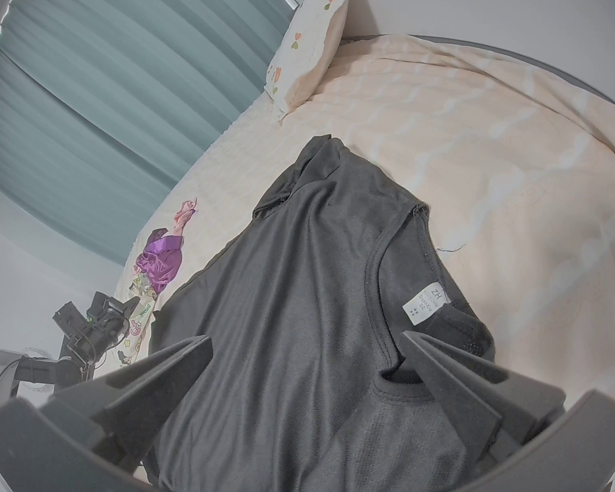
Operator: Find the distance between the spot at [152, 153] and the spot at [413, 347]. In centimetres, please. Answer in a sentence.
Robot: Measured point to point, the spot at [152, 153] and the spot at [413, 347] are 192.1 centimetres apart.
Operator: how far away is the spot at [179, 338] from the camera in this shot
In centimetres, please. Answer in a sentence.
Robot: The z-distance from the camera to the spot at [179, 338] is 32.3 centimetres.
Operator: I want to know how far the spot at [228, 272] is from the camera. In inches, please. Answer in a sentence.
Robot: The distance between the lens and the spot at [228, 272] is 12.0 inches.
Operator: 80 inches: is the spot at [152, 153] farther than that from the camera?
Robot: No
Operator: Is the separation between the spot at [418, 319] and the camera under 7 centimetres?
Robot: No
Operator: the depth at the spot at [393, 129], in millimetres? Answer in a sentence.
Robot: The distance from the camera to the spot at [393, 129] is 237 millimetres.
